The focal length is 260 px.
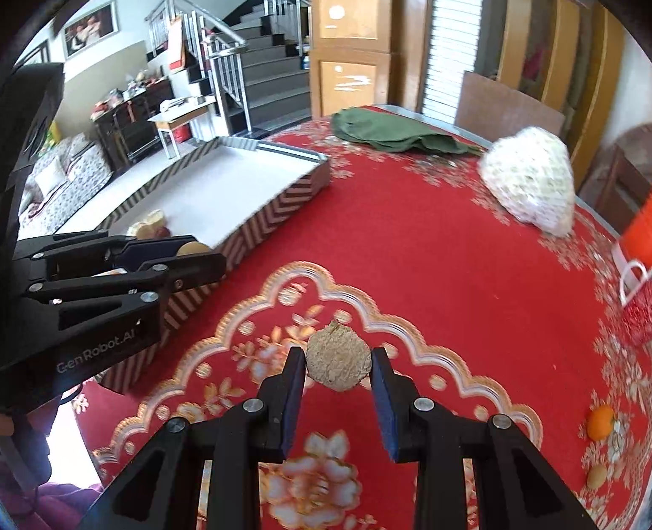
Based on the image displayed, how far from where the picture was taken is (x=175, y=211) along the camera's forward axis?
0.979ft

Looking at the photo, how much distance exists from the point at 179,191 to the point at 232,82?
1919 millimetres

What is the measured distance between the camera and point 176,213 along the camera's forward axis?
0.971 ft

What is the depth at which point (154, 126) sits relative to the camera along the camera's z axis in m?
2.273

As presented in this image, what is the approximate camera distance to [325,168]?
28.9 centimetres

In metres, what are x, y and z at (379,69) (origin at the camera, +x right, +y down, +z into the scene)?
(0.200, -0.769, 0.789)

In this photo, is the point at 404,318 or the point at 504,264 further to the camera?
the point at 504,264

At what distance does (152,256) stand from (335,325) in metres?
0.112

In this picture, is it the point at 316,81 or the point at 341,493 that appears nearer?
the point at 341,493

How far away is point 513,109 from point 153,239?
1.014 meters

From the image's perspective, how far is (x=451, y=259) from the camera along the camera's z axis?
0.776 ft

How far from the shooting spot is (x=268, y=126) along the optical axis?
6.609 feet

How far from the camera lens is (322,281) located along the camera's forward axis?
0.223 metres

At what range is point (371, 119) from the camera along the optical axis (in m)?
0.426

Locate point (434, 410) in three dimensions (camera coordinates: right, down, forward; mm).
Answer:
(34, 45, 67)

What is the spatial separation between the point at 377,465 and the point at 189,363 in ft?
0.523

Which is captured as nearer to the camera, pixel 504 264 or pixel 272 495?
pixel 272 495
